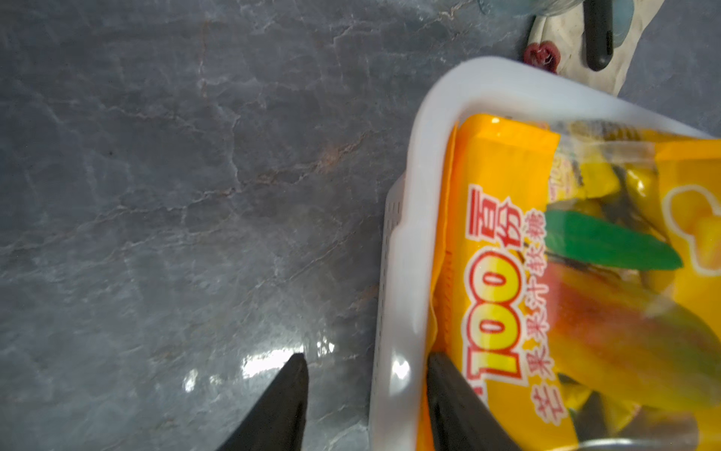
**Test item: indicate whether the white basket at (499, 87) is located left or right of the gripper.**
Right.

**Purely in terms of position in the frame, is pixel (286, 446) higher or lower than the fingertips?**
Lower.

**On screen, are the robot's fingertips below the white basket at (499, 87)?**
Yes.

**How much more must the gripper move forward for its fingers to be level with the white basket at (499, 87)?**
1.9 inches.

